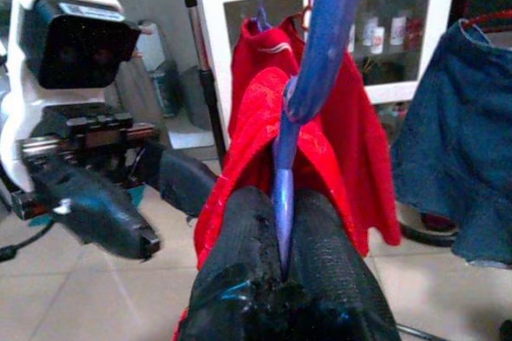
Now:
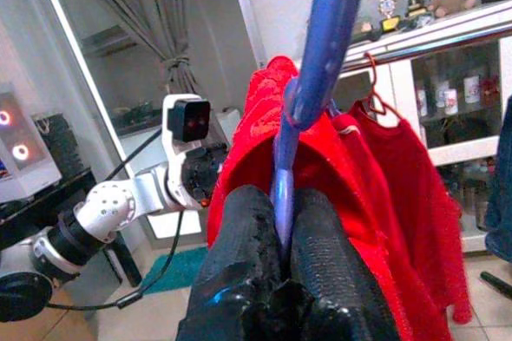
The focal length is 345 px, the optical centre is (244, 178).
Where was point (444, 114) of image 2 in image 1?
[369, 53]
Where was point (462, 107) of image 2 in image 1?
[387, 48]
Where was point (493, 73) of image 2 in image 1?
[418, 16]
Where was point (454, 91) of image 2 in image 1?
[382, 30]
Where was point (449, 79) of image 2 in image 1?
[378, 16]
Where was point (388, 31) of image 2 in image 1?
out of view
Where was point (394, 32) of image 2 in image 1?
out of view
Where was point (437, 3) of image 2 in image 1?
out of view
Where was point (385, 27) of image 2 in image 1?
out of view
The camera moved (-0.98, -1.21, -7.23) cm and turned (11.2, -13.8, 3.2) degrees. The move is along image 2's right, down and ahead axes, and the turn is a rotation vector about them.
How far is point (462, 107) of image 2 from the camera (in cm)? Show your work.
Same point in image 1: (387, 48)
Lens distortion: too large to triangulate
Depth ≈ 103.6 cm
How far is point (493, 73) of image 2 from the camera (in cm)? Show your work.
Same point in image 1: (418, 16)
Lens distortion: too large to triangulate
Depth ≈ 95.4 cm
